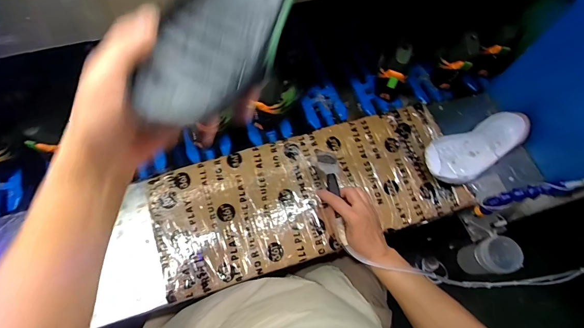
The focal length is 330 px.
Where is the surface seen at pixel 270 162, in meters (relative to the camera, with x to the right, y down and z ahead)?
(-0.044, -0.002, 0.652)

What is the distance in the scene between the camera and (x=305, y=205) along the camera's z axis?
2.059 feet

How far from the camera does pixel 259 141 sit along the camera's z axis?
0.715 m

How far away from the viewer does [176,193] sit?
1.975ft

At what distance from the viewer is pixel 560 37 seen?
2.281 feet

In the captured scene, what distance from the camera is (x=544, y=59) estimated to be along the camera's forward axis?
0.755 meters

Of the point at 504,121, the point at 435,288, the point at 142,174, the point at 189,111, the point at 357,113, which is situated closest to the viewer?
the point at 189,111

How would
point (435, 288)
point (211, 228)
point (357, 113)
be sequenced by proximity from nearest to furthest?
point (435, 288), point (211, 228), point (357, 113)

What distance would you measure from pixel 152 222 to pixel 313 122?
40.6 cm

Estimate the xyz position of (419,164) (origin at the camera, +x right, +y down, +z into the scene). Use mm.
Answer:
(263, 1, 692)

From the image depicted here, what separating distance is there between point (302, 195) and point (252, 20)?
1.302ft

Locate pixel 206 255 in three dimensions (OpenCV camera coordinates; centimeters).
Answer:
(-15.1, 16.2, 56.9)

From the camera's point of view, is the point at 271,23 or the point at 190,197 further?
the point at 190,197

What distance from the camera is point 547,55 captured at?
74.1 centimetres

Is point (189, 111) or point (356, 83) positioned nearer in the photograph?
point (189, 111)

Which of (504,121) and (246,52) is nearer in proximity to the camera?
(246,52)

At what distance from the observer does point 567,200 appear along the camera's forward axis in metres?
0.723

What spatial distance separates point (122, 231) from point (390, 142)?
55.6 centimetres

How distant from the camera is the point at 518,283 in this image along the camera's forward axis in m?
0.643

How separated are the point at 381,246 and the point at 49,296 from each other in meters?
0.463

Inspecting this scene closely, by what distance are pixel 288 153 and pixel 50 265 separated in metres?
0.467

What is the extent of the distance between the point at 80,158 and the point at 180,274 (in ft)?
1.190

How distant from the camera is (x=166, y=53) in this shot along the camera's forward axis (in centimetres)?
26.9
